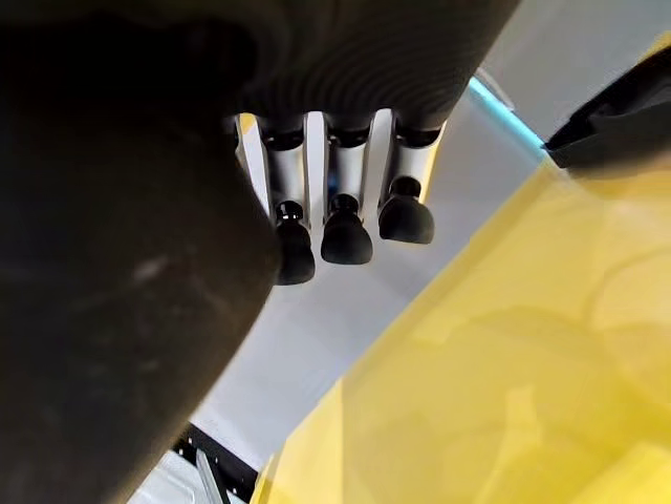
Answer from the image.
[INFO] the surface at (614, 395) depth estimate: 0.203m
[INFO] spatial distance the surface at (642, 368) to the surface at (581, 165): 0.191m
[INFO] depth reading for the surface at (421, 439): 0.249m
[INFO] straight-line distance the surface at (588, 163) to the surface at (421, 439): 0.281m
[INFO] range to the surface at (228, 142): 0.060m
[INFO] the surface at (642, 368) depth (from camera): 0.202m
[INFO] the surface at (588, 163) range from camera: 0.298m
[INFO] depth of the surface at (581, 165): 0.305m
